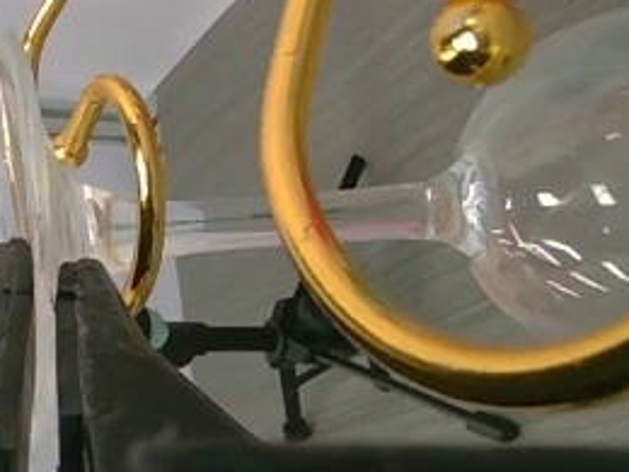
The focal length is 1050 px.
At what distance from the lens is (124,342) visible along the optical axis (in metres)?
0.108

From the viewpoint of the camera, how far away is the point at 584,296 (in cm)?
17.7

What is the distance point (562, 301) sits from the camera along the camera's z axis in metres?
0.178

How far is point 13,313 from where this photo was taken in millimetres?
115

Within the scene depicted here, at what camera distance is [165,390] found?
96 mm

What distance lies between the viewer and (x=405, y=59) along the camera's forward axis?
619 millimetres

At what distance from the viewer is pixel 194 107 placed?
2.751 ft

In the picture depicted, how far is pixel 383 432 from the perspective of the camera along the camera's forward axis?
630 millimetres

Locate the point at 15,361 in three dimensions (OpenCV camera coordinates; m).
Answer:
(-0.029, 0.013, 0.101)

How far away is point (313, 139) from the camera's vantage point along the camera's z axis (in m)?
0.696
